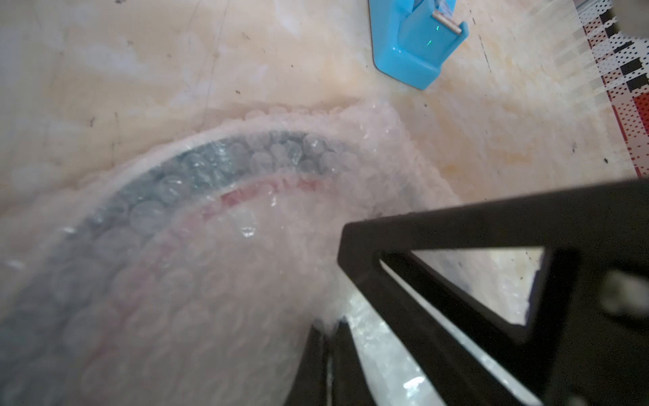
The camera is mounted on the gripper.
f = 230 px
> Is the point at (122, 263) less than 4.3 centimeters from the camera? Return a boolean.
false
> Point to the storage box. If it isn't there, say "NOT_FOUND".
NOT_FOUND
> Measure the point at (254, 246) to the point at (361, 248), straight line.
4.4 centimeters
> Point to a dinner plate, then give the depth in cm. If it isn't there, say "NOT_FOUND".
(210, 165), 9.2 centimeters
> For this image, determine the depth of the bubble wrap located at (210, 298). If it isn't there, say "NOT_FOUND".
8.6 centimeters
